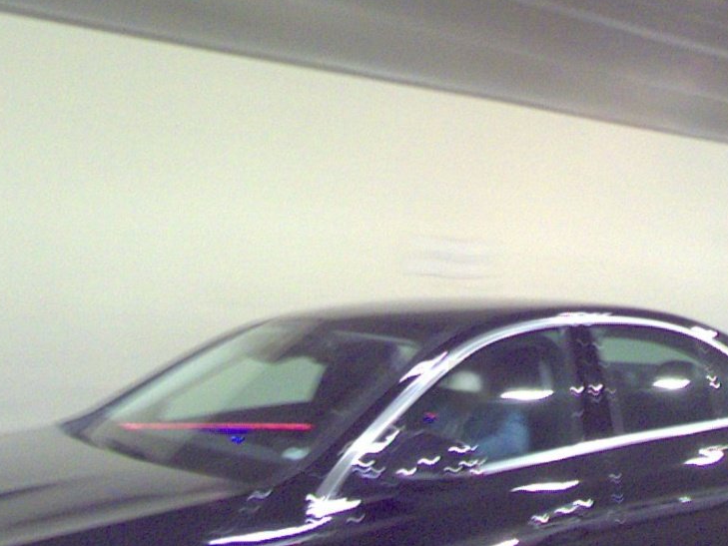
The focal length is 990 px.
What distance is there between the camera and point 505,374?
318 cm

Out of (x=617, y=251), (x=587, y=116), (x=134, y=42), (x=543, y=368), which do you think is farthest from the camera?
(x=617, y=251)

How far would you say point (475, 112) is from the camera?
824cm

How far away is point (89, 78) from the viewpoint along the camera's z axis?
21.3 ft

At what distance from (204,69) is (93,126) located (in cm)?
83

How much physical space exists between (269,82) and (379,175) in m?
1.21

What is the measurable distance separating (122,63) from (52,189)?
2.92 ft

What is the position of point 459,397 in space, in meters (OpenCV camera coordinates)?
(0.40, 0.50, 4.08)

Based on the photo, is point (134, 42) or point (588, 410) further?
point (134, 42)

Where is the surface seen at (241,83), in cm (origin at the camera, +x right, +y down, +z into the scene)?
(-84, -127, 705)

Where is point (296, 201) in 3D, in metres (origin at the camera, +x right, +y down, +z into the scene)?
(-0.50, -0.52, 7.48)

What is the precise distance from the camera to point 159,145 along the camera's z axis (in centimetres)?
683

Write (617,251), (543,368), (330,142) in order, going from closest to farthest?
(543,368) < (330,142) < (617,251)

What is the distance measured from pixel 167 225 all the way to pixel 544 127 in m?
3.58

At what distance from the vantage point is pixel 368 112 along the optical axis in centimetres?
768

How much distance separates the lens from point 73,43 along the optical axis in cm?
637

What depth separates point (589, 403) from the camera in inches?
187

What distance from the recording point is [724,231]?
1053 cm

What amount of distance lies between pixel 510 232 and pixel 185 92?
10.6 ft

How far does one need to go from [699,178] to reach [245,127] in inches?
207

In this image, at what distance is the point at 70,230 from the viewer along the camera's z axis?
657 cm

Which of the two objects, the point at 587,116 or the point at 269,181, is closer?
the point at 269,181

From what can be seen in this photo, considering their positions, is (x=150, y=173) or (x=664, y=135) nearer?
(x=150, y=173)
